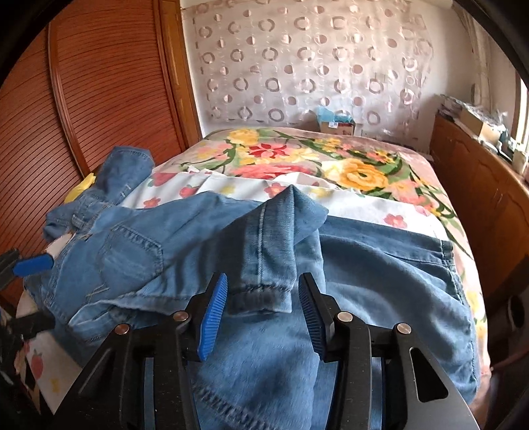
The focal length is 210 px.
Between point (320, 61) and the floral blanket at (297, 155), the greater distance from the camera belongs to point (320, 61).
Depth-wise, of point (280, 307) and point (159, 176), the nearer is point (280, 307).
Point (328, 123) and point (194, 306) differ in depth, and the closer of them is point (194, 306).
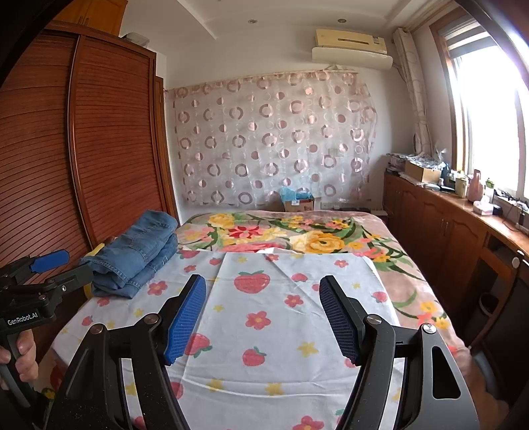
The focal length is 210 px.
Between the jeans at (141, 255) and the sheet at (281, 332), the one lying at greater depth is the jeans.
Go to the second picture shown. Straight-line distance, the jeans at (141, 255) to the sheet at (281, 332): 308 millimetres.
